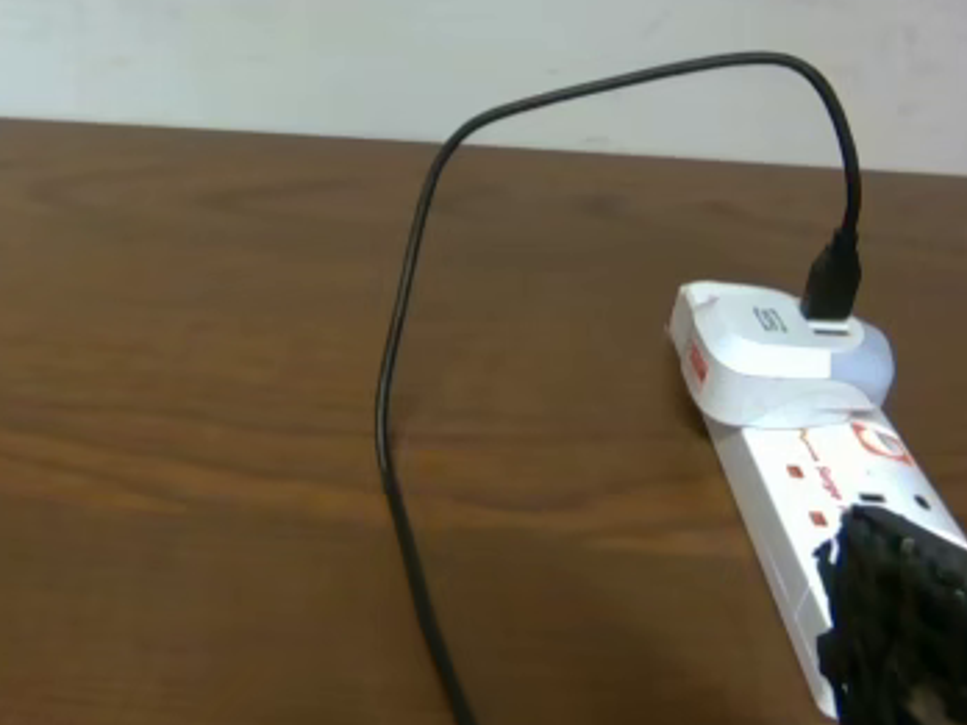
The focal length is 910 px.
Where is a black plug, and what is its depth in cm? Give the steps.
Position in the image: (829, 293)
Edge pixels: (823, 321), (845, 232)
Apparent size = √((845 − 823)² + (321 − 232)²) = 92 px
Real size ≈ 3.6 cm
Distance = focal length × real size ÷ apparent size = 910 × 3.6 ÷ 92 = 35.6 cm
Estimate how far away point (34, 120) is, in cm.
62.4
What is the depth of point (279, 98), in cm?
60.1
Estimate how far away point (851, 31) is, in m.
0.56
